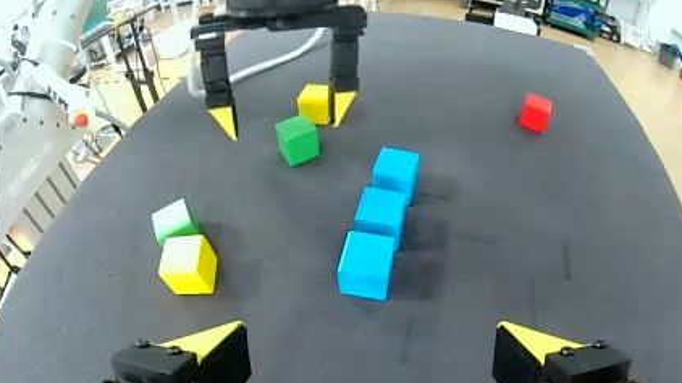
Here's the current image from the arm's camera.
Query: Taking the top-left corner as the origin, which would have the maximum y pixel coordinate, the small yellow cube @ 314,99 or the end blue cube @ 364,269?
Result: The end blue cube.
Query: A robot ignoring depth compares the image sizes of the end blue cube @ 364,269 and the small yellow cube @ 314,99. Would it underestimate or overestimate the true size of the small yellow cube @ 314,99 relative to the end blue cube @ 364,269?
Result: Underestimate.
